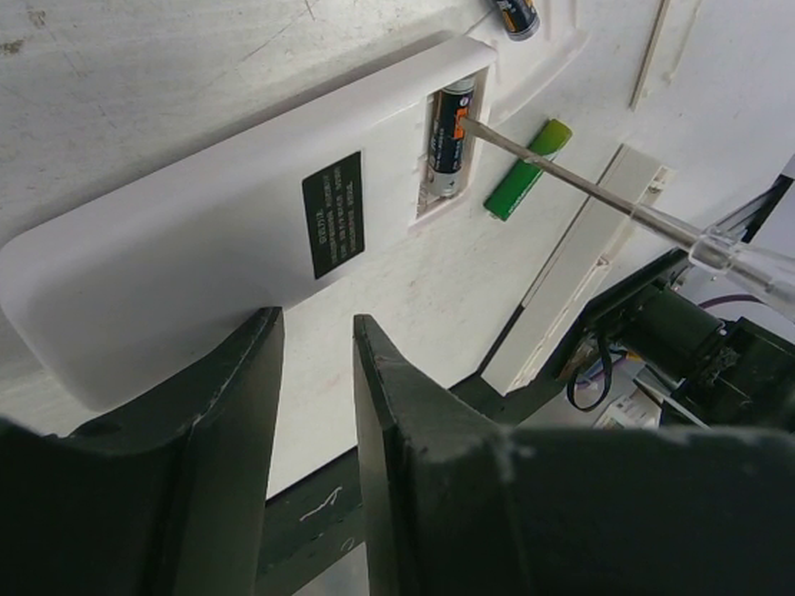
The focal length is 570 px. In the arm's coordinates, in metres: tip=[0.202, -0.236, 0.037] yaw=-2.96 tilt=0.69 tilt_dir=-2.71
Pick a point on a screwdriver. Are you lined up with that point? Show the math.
Screwdriver: pixel (764, 272)
Where the gripper would land if lowered vertically: (297, 306)
Gap right in the picture ≈ 0.068 m
Gap up in the picture ≈ 0.030 m
Picture right, in the arm's axes = (cos(yaw), sin(yaw)) = (cos(-2.96), sin(-2.96)) = (-0.984, -0.181)
Picture up, in the arm's axes = (-sin(yaw), cos(yaw)) = (0.181, -0.984)
Move = gap right × picture right + gap up × picture up = 0.068 × (-0.984, -0.181) + 0.030 × (0.181, -0.984) = (-0.061, -0.042) m
Goal = tip + move = (0.202, -0.236) + (-0.061, -0.042) = (0.141, -0.278) m
Distance to move = √((-0.061)² + (-0.042)²) = 0.074 m
Lined up (within 0.02 m)? 0.074 ≥ 0.02, so no
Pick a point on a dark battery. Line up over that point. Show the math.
Dark battery: pixel (453, 101)
Where the gripper would land if lowered vertically: (297, 306)
Gap right in the picture ≈ 0.052 m
Gap up in the picture ≈ 0.044 m
Picture right, in the arm's axes = (cos(yaw), sin(yaw)) = (cos(-2.96), sin(-2.96)) = (-0.984, -0.181)
Picture up, in the arm's axes = (-sin(yaw), cos(yaw)) = (0.181, -0.984)
Move = gap right × picture right + gap up × picture up = 0.052 × (-0.984, -0.181) + 0.044 × (0.181, -0.984) = (-0.043, -0.053) m
Goal = tip + move = (0.202, -0.236) + (-0.043, -0.053) = (0.159, -0.289) m
Distance to move = √((-0.043)² + (-0.053)²) = 0.068 m
Lined up already (within 0.02 m)? 0.068 ≥ 0.02, so no
